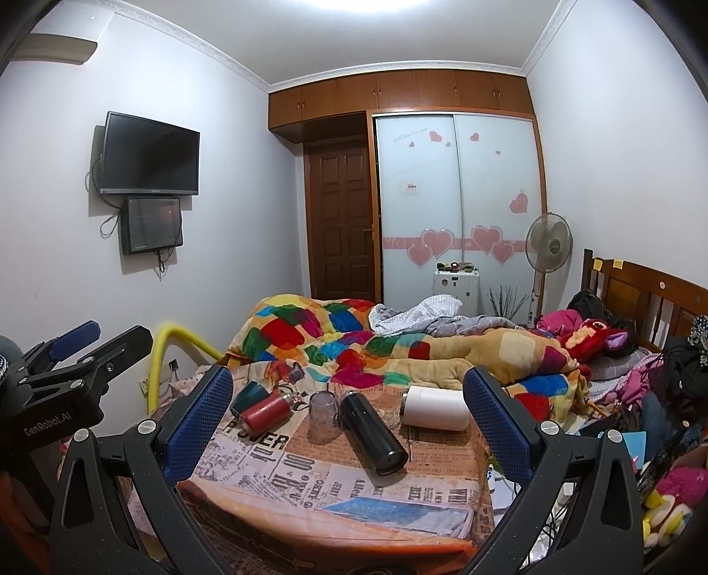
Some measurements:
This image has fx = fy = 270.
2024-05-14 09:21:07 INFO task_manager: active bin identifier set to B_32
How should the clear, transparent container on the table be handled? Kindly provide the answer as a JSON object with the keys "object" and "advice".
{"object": "clear transparent container", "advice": "Grip it gently around its sides with light, even force, as it may be fragile, and avoid knocking it against the neighbouring objects."}
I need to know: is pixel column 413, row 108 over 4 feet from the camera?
yes
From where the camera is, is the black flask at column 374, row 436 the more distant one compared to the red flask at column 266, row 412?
no
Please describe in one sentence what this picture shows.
The picture shows a cluttered bedroom seen from behind a robotic gripper, with several drink containers lying on a newspaper-print cloth in front of a bed covered by a colourful quilt.
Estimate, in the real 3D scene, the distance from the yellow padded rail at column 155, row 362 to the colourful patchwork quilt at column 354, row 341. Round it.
4 feet
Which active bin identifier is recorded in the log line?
The active bin identifier recorded in the log line is B_32.
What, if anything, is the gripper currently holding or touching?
The gripper does not appear to be holding anything, as its jaws are open.
